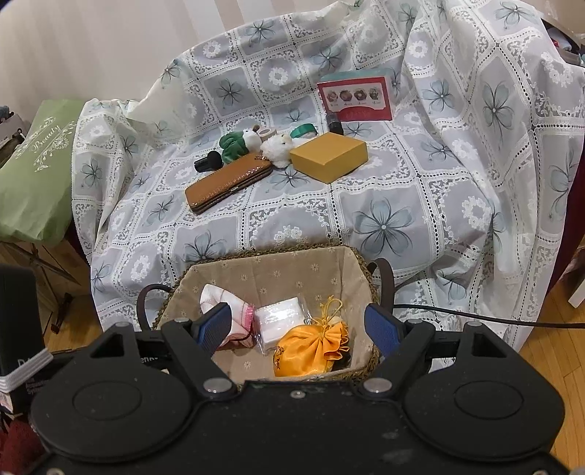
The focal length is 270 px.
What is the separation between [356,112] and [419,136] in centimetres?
15.4

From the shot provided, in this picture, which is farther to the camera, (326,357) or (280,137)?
(280,137)

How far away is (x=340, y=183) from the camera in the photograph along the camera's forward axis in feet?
1.188

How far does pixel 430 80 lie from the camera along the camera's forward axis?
40.1cm

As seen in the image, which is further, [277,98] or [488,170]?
[277,98]

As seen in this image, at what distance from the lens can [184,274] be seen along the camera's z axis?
0.344 m

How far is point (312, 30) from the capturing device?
1.532 feet

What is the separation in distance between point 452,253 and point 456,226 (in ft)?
0.114

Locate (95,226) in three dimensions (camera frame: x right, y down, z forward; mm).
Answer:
(-450, -33, 480)

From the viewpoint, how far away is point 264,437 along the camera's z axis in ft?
0.136

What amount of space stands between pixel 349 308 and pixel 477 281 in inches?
7.54

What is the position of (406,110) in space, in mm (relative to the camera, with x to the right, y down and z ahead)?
(215, -265, 476)

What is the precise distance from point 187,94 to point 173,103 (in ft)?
0.147

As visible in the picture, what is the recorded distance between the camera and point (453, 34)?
0.957 ft

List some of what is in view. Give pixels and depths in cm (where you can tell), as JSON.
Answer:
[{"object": "orange drawstring pouch", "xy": [309, 348], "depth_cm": 25.9}, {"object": "basket", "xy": [360, 262], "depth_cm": 29.9}, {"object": "green cushion", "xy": [33, 182]}, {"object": "lace floral cloth", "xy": [402, 190]}]

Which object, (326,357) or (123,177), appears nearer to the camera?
(326,357)

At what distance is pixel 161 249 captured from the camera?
1.222 feet

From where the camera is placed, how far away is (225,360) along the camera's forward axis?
0.317 m
